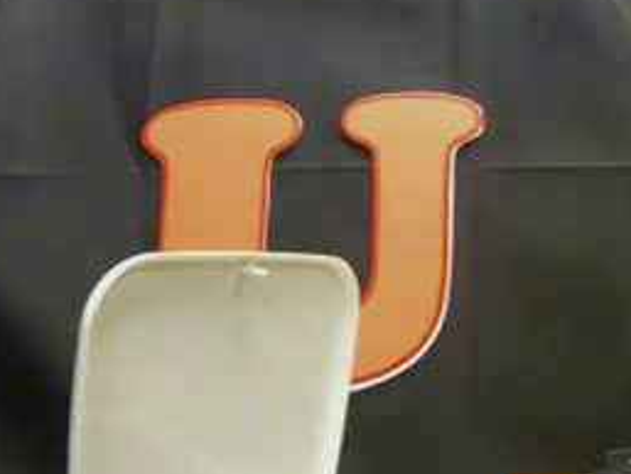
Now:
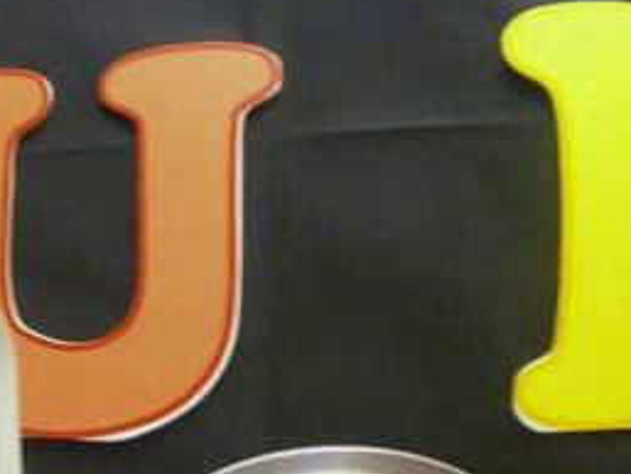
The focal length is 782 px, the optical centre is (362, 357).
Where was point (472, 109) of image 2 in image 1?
[626, 155]
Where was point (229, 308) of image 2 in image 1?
[440, 296]
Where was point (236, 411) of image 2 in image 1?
[441, 372]
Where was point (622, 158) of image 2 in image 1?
out of view
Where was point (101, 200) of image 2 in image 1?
[342, 209]
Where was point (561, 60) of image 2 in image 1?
out of view
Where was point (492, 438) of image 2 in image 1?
out of view
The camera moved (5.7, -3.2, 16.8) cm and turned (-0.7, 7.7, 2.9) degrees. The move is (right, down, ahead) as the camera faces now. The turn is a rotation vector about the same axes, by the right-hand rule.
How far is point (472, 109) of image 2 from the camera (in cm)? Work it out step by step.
Same point in image 1: (626, 155)
Lens distortion: too large to triangulate
Depth ≈ 45.0 cm
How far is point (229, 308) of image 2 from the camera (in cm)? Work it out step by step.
Same point in image 1: (440, 296)
Lens distortion: too large to triangulate
Depth ≈ 47.5 cm
